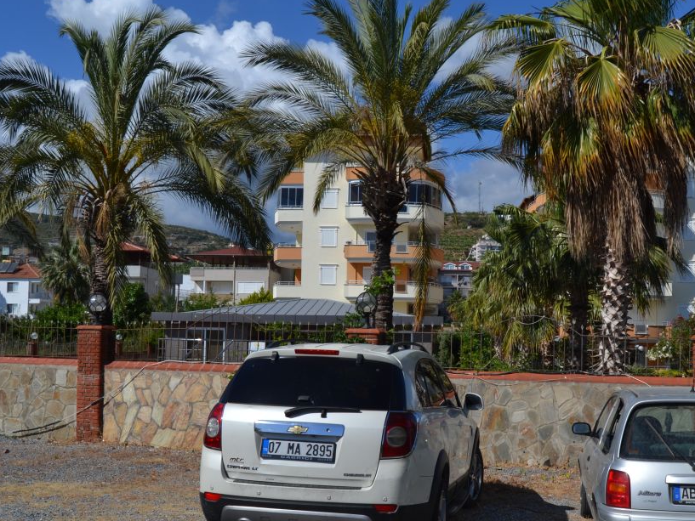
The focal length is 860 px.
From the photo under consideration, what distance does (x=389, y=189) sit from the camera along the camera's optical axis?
15.6 m

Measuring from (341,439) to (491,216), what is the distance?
1948 centimetres

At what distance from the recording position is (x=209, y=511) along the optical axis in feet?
21.8

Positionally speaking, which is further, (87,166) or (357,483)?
(87,166)

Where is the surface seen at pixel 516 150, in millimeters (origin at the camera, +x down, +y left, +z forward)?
(-1894, -2903, 14740)

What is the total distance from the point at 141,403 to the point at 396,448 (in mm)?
8785

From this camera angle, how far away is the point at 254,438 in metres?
6.59

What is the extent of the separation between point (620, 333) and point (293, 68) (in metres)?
7.51

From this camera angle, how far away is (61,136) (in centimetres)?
1669

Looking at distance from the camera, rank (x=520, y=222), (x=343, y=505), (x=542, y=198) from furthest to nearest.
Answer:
(x=542, y=198) > (x=520, y=222) > (x=343, y=505)

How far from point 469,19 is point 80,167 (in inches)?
318

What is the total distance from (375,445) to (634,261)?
9.47m

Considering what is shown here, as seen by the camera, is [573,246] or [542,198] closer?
[573,246]

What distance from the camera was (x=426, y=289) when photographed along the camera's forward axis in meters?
18.1

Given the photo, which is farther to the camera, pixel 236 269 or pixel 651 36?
pixel 236 269

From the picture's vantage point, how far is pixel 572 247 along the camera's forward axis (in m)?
14.0

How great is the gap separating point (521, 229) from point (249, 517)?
15.6 metres

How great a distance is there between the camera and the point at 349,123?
15806mm

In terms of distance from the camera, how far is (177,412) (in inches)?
546

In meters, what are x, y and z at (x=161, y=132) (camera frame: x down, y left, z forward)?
(-2.49, 3.62, 17.24)

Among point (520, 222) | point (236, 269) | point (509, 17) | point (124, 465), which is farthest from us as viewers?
point (236, 269)

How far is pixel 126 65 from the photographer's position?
681 inches

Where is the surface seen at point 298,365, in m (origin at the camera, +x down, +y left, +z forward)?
(0.85, 0.40, 6.98)
